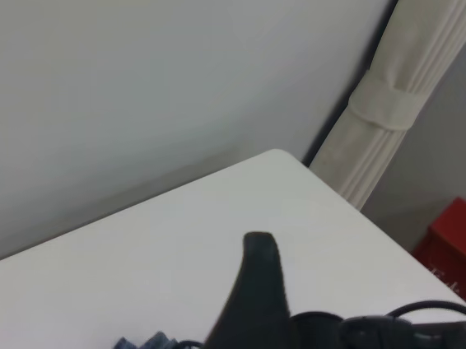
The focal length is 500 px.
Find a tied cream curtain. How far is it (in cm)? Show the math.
Pixel: (388, 102)
Opposite edges: (372, 60), (431, 91)
Span in pixels = √((431 − 372)² + (91 − 60)²) = 67 px
Real span ≈ 16.0 cm
Depth = focal length × real span / span in pixels = 500 × 16.0 / 67 = 119.4 cm
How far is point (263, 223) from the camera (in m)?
0.811
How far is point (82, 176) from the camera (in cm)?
74.9
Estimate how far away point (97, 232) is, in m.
0.698
